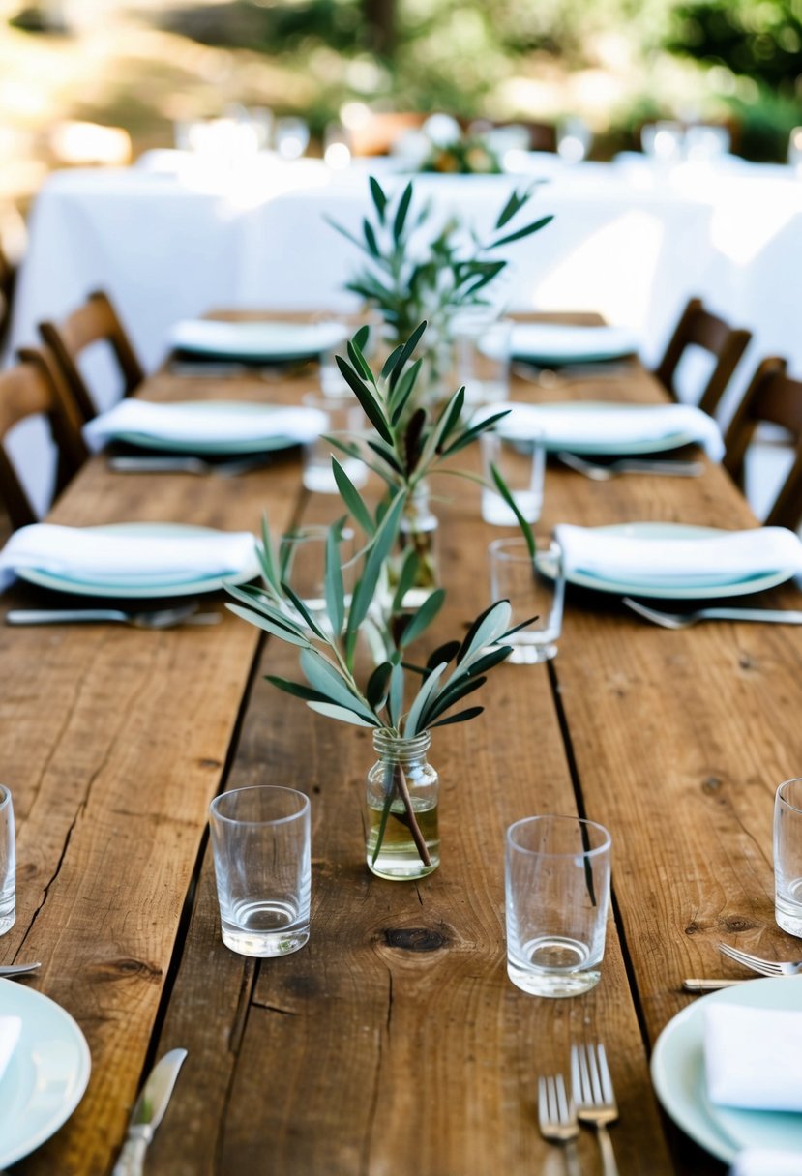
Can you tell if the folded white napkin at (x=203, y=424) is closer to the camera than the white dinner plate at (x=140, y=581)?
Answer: No
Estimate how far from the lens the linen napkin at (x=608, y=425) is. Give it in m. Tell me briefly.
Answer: Close to 2.58 m.
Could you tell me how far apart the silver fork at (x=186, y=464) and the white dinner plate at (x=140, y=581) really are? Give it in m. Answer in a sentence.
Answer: I get 0.44 m.
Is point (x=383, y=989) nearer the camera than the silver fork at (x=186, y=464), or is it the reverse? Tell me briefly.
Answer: Should be point (x=383, y=989).
